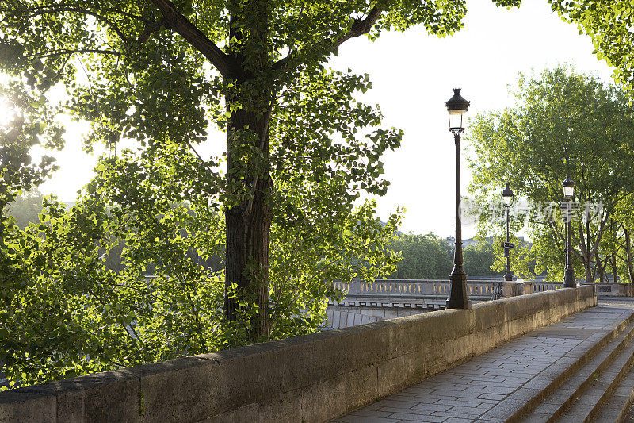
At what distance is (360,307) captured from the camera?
115 feet

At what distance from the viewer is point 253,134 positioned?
755 centimetres

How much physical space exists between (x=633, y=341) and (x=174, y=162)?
10945 millimetres

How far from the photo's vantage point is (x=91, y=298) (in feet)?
28.4

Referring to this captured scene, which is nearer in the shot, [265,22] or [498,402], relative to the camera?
[498,402]

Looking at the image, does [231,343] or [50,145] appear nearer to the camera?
[231,343]

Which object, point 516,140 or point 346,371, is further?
point 516,140

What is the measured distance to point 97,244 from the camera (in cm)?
894

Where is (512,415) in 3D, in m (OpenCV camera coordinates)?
(1.70, 1.78, 5.81)

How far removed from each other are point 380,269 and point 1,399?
23.8 feet

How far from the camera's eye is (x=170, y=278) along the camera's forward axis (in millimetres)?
9469

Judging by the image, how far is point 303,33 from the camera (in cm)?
802

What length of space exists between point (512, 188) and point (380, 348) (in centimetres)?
3789

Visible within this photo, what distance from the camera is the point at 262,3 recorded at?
25.7 feet

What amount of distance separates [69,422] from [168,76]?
499cm

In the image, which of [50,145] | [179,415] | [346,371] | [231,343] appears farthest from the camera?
[50,145]

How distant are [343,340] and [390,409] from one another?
78cm

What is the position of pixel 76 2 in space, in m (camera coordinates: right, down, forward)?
(-3.30, -2.86, 9.14)

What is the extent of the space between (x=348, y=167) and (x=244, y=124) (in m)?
1.72

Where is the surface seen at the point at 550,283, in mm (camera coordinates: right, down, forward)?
(13216, 4084, 37719)

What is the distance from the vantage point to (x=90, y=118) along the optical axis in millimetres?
8727

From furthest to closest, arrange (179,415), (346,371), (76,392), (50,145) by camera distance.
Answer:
(50,145), (346,371), (179,415), (76,392)

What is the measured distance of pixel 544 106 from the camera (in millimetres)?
42531
